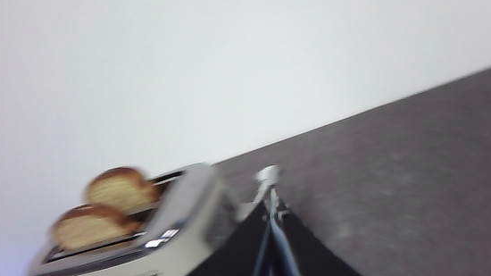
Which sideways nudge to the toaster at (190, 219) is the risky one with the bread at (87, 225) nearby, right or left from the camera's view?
left

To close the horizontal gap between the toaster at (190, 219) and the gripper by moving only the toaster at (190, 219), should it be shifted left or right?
right

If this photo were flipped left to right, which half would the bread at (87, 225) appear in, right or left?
right

